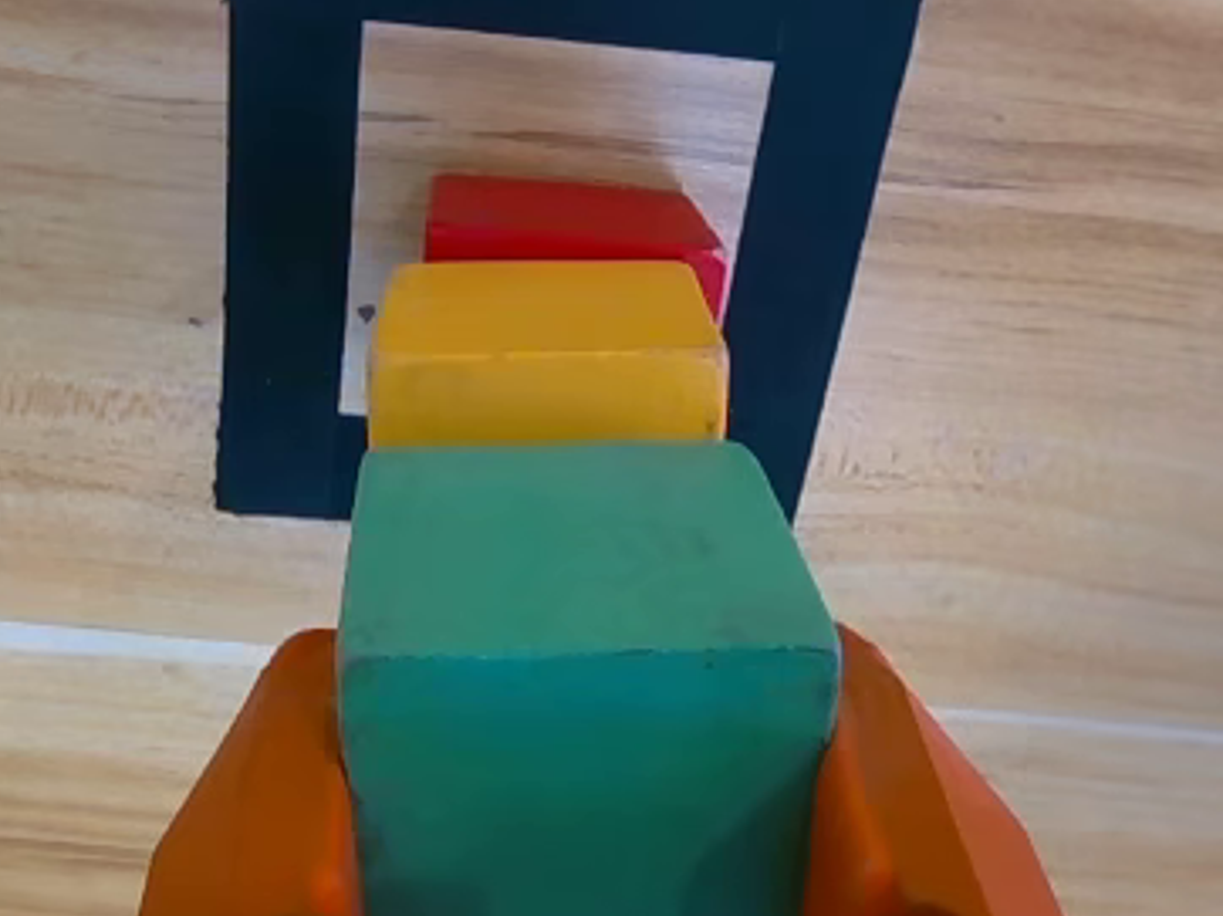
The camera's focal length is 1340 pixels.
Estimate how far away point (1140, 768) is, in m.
0.262
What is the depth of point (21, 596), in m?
0.243
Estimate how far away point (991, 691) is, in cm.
25.4
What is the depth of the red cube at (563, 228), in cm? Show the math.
Physical size ≈ 4.3 cm
Opposite edges: (431, 203), (723, 259)
Size in pixels = √((723 - 431)² + (259 - 203)²) = 297 px
Depth = focal length × physical size / size in pixels = 1340 × 4.3 / 297 = 19.4 cm
